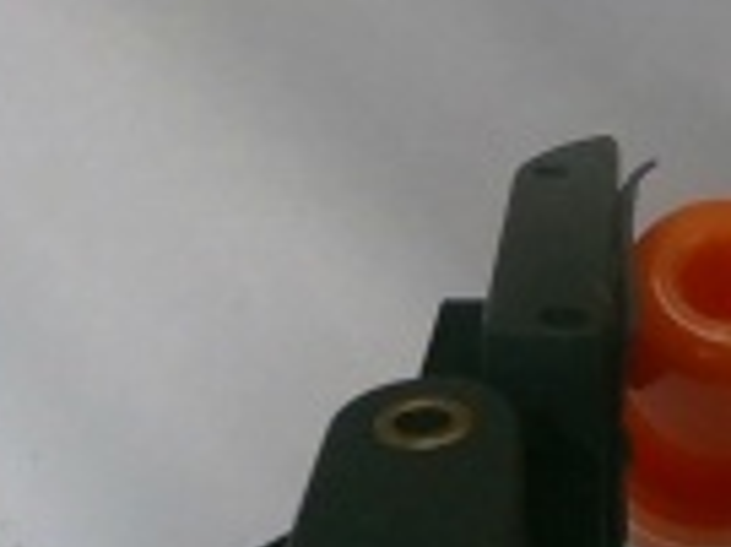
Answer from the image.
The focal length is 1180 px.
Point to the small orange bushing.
(728, 376)
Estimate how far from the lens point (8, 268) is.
6.5 in
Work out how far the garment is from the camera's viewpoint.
I don't see any garment in this image.
